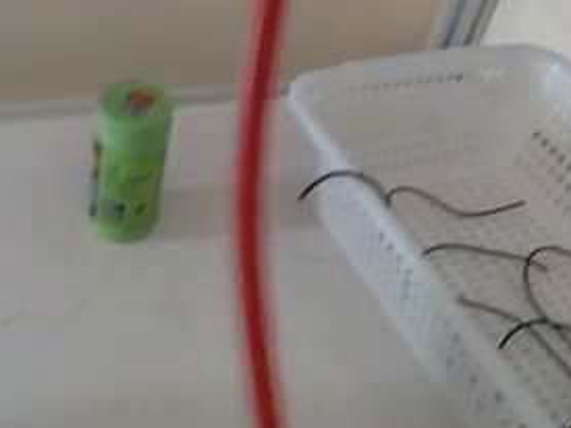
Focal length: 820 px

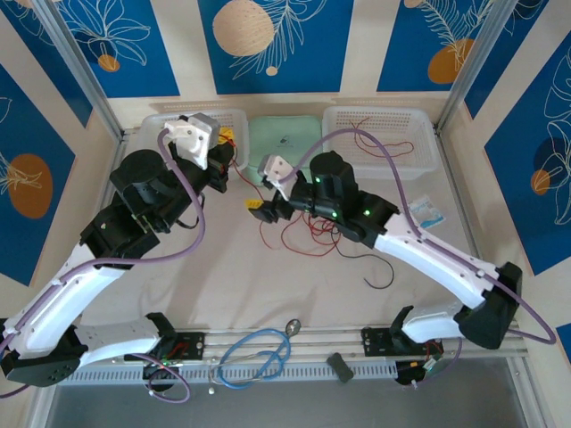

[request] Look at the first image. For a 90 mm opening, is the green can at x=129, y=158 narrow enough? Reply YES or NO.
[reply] YES
